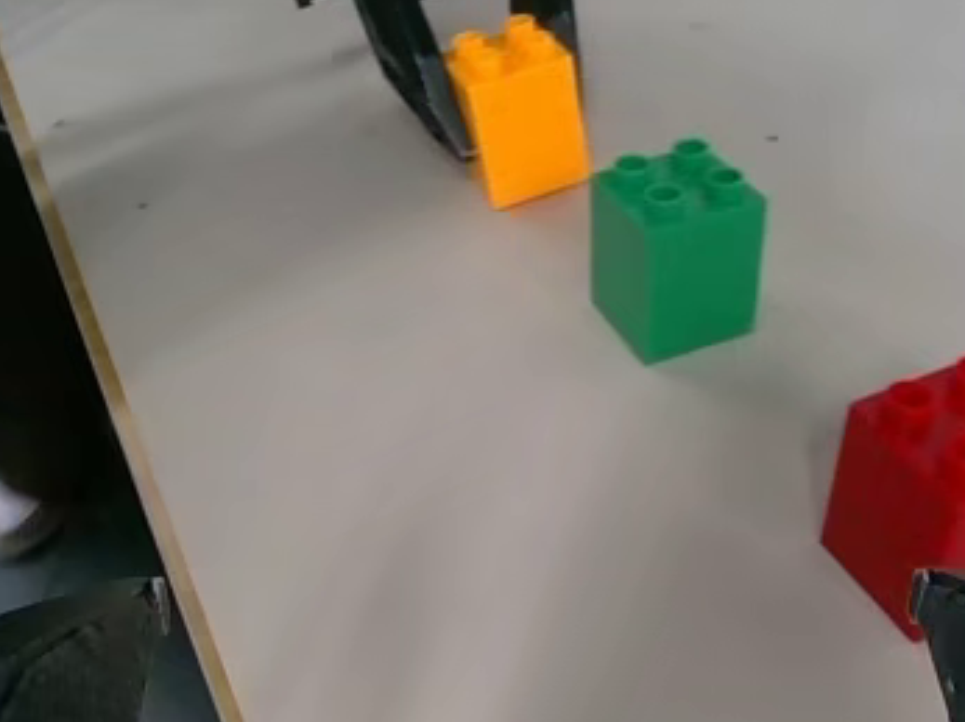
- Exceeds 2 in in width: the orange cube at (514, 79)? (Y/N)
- N
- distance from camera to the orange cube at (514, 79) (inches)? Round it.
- That's 12 in.
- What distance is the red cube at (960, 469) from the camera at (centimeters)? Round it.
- The red cube at (960, 469) sits about 19 cm away.
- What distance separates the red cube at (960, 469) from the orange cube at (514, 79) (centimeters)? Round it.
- They're about 18 cm apart.
